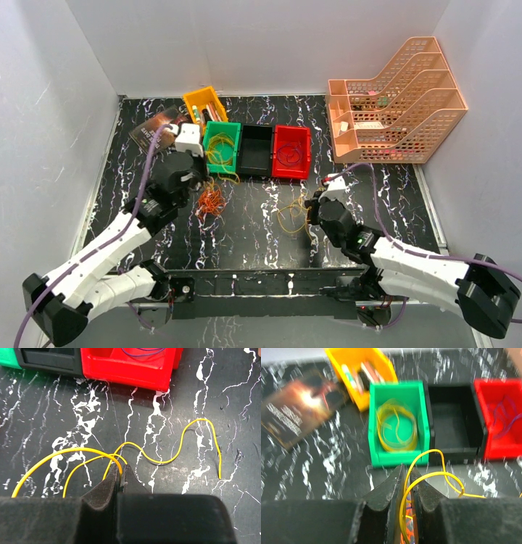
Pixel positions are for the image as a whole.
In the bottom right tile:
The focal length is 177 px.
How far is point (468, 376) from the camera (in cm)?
52.6
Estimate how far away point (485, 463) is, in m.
0.414
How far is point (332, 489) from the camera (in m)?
0.378
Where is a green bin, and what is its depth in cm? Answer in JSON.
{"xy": [374, 436], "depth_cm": 35.9}
